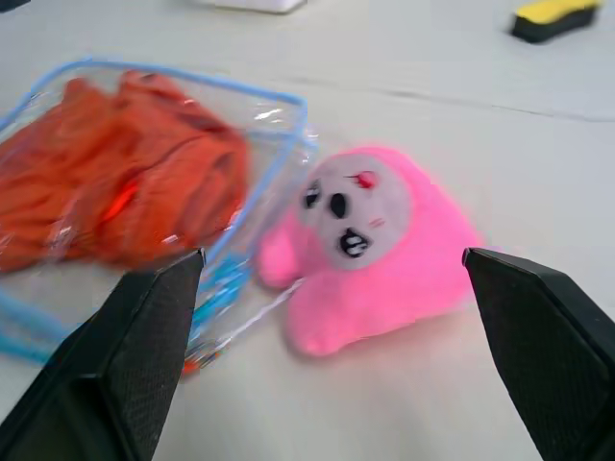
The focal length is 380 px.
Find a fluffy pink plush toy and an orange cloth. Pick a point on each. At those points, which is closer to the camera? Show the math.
Fluffy pink plush toy: at (375, 237), depth ≈ 15.4 cm
Orange cloth: at (129, 178), depth ≈ 21.4 cm
Depths: 15.4 < 21.4
Closer to the camera: fluffy pink plush toy
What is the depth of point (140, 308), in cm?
6.5
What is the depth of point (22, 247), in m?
0.214
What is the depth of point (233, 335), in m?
0.185
